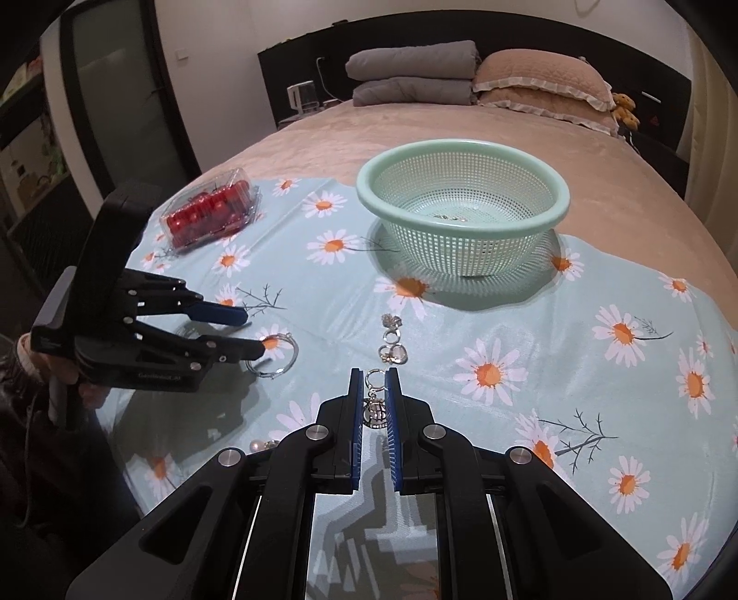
Operator: The small silver charm at (x=375, y=406) to the green basket at (x=461, y=203), how far?
Robot: 300 mm
Operator: Pixel (x=409, y=161) to pixel (x=336, y=370), how far?
Robot: 254 mm
Operator: Pixel (x=157, y=234) to pixel (x=152, y=338), how far?
Robot: 481 mm
Operator: Pixel (x=500, y=139) to pixel (x=496, y=82), how far?
Robot: 730 mm
